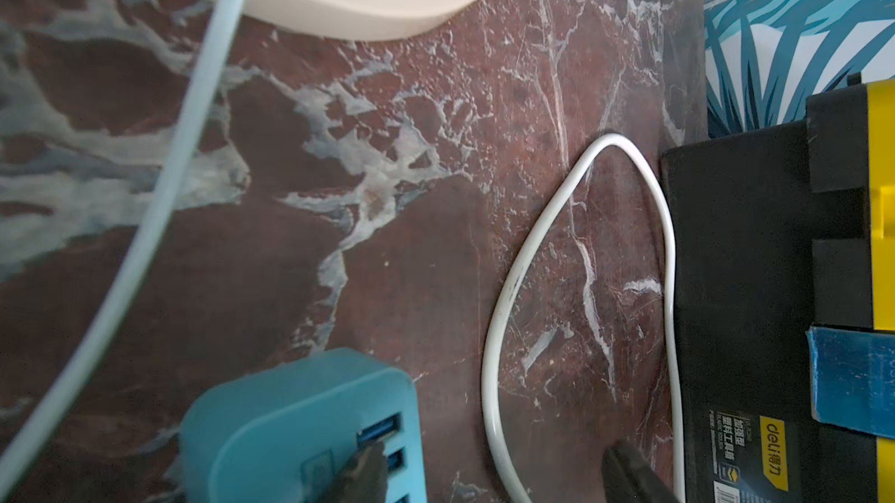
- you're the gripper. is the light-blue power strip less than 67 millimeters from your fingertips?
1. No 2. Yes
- 2
